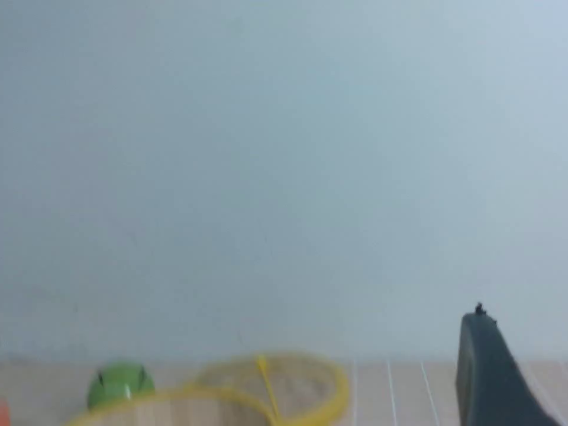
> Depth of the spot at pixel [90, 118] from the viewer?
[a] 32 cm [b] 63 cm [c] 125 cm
[b]
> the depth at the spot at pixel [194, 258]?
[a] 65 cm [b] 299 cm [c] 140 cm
[a]
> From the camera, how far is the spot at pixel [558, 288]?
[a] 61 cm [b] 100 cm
[a]
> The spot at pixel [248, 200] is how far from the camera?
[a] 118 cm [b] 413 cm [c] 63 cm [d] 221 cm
[c]
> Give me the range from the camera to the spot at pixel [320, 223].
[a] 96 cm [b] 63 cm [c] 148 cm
[b]
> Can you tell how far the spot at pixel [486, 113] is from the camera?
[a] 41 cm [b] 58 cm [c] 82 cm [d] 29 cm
[b]
